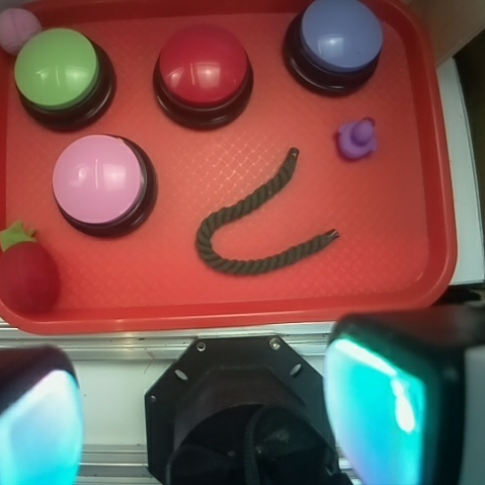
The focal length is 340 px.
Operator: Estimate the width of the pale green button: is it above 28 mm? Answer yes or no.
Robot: yes
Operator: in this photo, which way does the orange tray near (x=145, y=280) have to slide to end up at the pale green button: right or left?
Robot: left
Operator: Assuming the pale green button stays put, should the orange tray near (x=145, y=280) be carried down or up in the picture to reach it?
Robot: up
